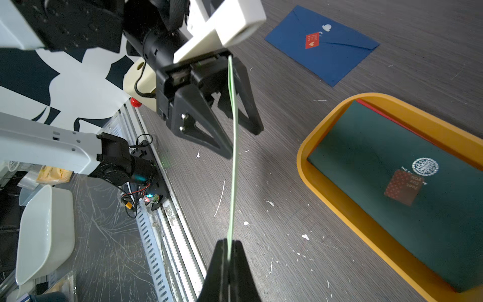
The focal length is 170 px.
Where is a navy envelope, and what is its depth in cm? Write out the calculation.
Position in the image: (327, 52)
Edges: (304, 66), (335, 21)
Apparent size = sqrt((335 - 304)^2 + (66 - 21)^2) = 55 px
Physical size ≈ 11.4 cm
Distance = focal length * physical size / apparent size = 170 * 11.4 / 55 = 35.2 cm
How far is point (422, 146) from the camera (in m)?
0.202
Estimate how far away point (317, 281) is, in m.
0.264
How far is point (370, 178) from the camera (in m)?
0.237
